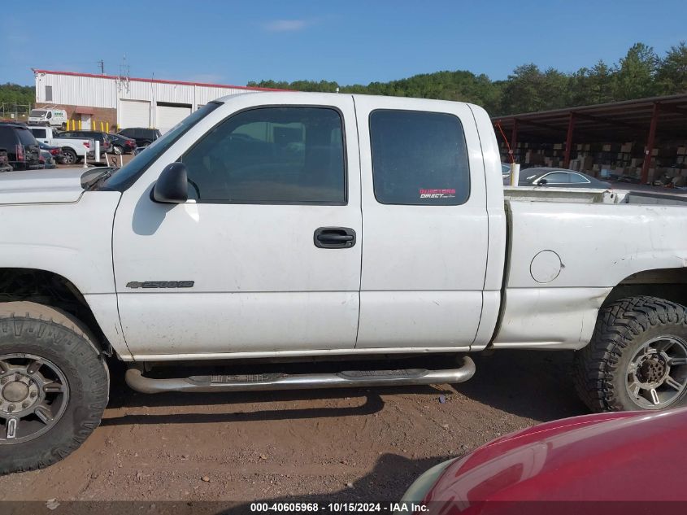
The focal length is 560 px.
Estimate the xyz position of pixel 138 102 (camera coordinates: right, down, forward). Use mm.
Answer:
(-18857, -14217, 51188)

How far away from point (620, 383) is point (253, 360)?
2.46 metres

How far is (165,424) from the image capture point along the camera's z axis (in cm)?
368

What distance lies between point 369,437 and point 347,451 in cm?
24

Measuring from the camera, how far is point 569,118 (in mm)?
30859

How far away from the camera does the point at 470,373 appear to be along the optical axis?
3592 mm

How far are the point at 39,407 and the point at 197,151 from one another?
1685 mm

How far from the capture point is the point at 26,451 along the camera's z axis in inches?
121

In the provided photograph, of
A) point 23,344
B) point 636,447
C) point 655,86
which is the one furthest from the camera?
point 655,86

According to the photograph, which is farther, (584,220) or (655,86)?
(655,86)

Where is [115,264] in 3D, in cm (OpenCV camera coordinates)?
(-123, 4, 301)

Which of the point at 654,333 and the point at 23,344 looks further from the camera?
the point at 654,333

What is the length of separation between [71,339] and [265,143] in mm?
1554

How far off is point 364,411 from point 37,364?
2.11m

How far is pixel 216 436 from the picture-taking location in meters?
3.56

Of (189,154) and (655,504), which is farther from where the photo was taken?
(189,154)

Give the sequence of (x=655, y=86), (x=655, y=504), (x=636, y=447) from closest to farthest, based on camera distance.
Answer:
(x=655, y=504) → (x=636, y=447) → (x=655, y=86)

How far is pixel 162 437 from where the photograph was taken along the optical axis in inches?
139

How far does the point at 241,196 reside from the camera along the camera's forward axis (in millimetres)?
3184

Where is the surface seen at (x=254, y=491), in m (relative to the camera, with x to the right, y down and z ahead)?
(-0.48, 1.27, 3.02)

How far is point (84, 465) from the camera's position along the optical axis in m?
3.21

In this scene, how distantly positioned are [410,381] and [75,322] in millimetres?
2013

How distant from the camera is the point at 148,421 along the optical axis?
3.71 metres
